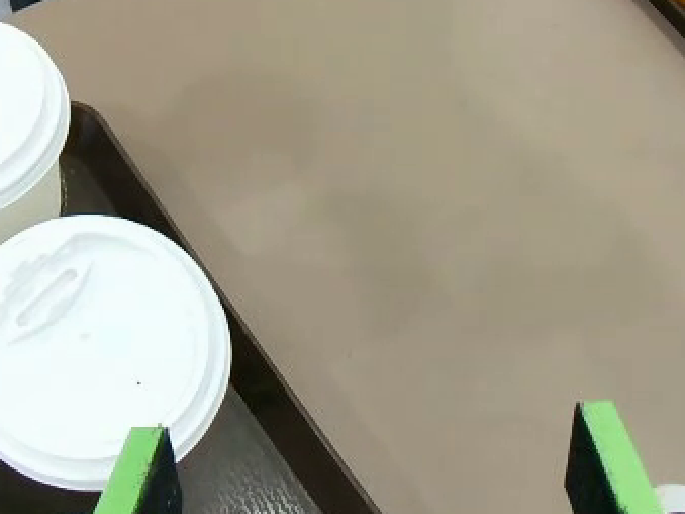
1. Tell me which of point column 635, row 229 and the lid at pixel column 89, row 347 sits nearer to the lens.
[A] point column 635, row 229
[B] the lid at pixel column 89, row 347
B
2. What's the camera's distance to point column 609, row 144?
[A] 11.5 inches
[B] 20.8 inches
B
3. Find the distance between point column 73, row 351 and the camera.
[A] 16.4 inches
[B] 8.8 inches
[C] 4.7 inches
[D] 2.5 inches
B
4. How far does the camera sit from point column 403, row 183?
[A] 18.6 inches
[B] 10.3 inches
A
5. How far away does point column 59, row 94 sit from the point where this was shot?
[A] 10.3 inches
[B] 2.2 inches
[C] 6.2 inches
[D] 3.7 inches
A
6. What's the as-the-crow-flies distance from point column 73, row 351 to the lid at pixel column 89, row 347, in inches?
0.2 inches
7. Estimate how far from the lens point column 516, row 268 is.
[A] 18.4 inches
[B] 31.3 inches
A
